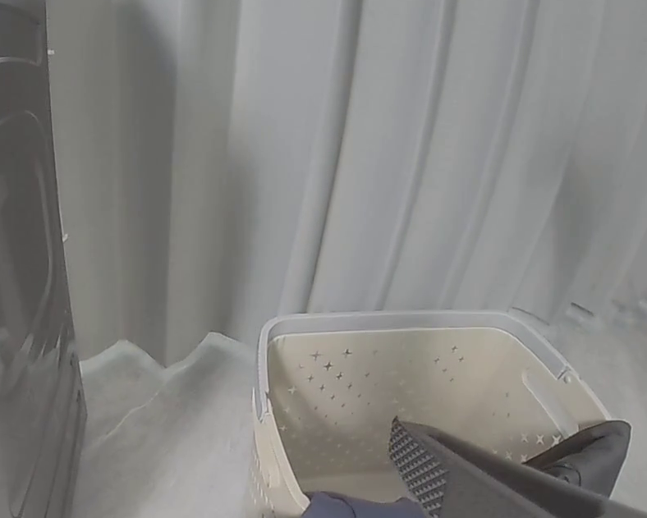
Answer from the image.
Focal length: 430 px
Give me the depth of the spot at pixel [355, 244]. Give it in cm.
86.8 centimeters
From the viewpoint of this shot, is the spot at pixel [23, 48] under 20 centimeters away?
no
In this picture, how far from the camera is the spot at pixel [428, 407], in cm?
68.2 centimeters
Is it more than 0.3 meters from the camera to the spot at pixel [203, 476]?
yes
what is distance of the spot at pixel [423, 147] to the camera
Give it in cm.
76.3 centimeters
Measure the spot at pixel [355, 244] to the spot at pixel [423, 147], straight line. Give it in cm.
22.7 centimeters
